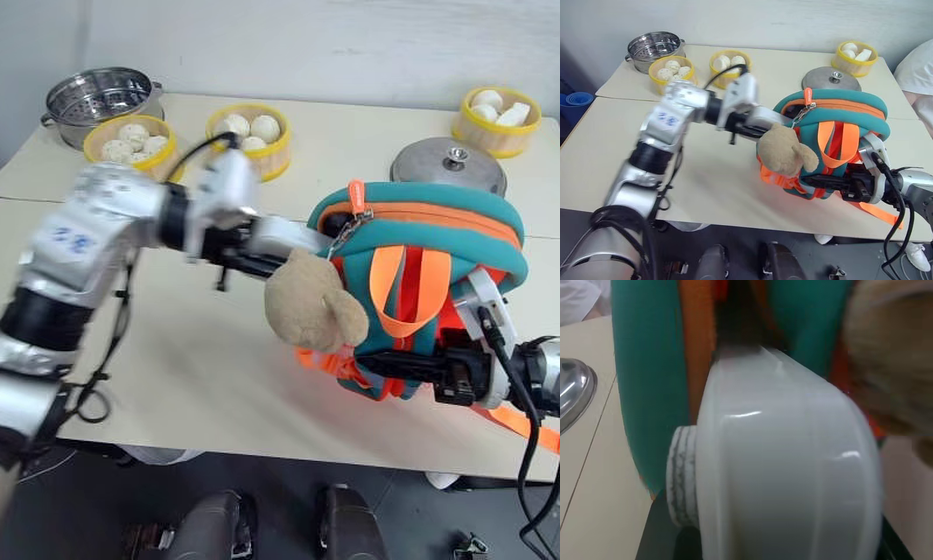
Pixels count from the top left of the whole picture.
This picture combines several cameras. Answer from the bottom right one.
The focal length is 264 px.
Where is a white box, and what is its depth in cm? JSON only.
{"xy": [786, 466], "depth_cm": 5.8}
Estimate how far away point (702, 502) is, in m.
0.060
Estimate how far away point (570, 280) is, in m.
0.703
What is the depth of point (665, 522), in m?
0.067
